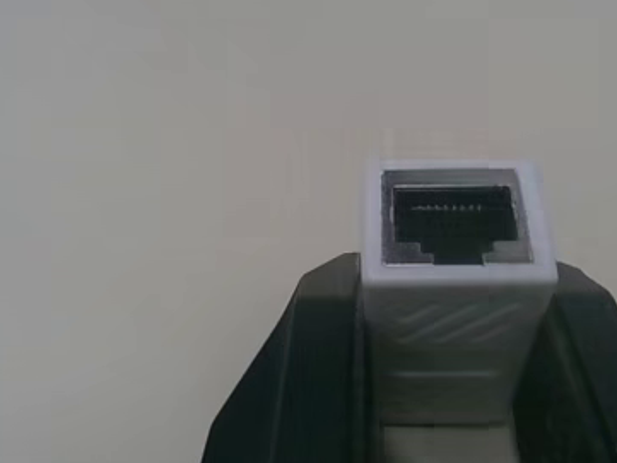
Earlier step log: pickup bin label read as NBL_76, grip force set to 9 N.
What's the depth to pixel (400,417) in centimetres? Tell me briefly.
Around 8.8 centimeters.
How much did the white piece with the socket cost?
Can't tell from the photo
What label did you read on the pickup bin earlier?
The pickup bin label read NBL_76.
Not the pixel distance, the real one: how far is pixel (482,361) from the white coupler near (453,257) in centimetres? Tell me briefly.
Around 1.6 centimeters.
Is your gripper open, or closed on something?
Closed on something
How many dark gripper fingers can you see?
I can see two dark gripper fingers.
